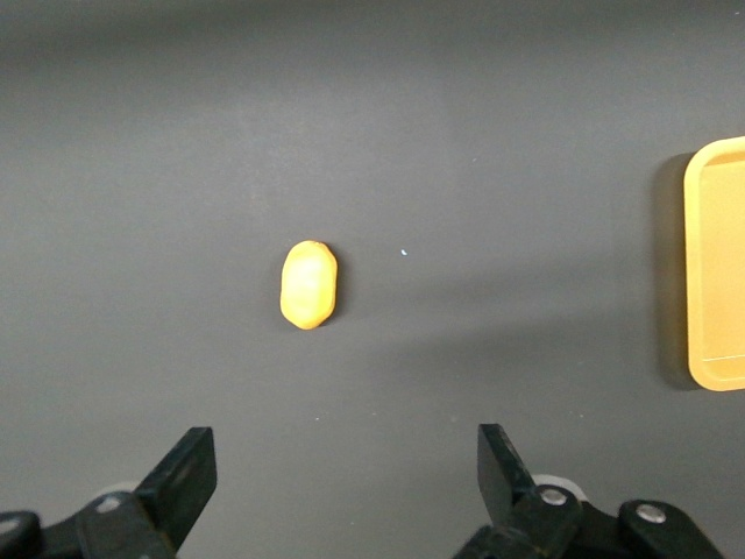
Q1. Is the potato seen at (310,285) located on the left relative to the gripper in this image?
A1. Yes.

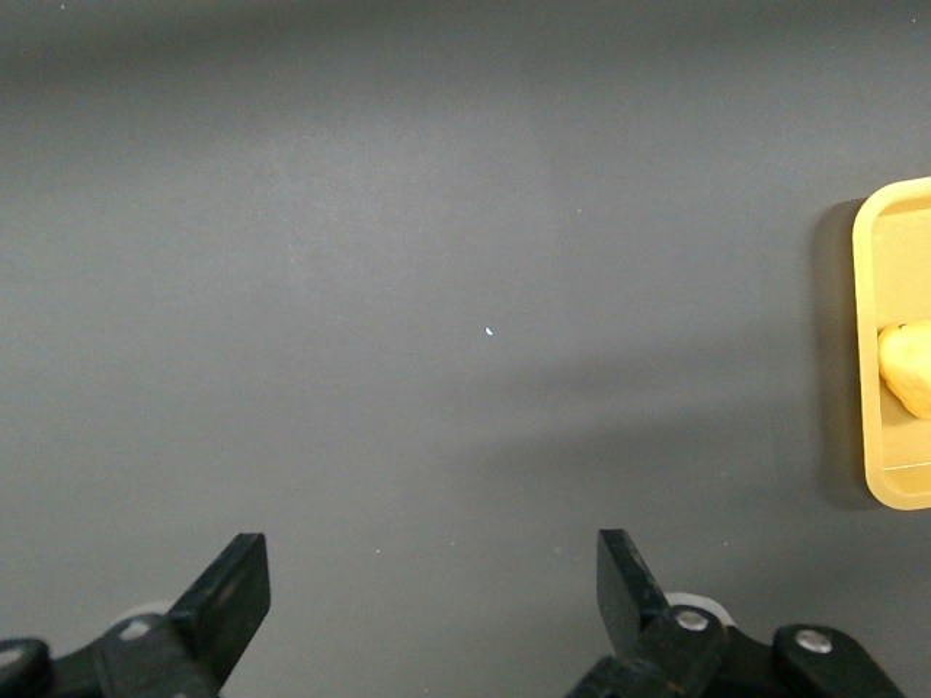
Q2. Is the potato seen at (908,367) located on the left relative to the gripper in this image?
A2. No.

